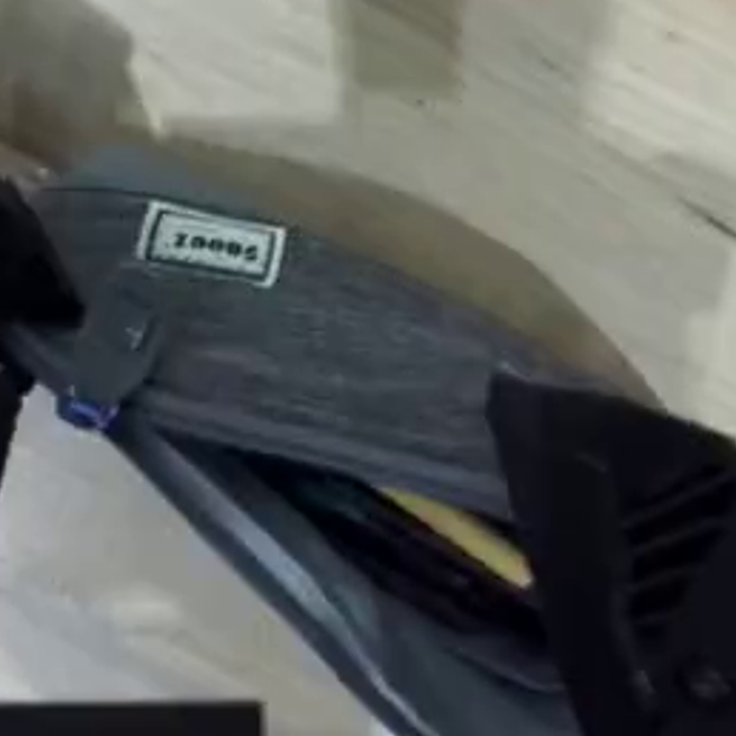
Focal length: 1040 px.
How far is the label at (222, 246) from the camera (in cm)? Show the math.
Physical size ≈ 3.7 cm
Opposite edges: (140, 229), (280, 259)
Size in the image = √((280 − 140)² + (259 − 229)²) = 143 px
Depth = focal length × physical size / size in the image = 1040 × 3.7 / 143 = 26.9 cm
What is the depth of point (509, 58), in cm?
28.2
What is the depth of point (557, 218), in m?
0.298
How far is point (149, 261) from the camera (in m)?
0.266
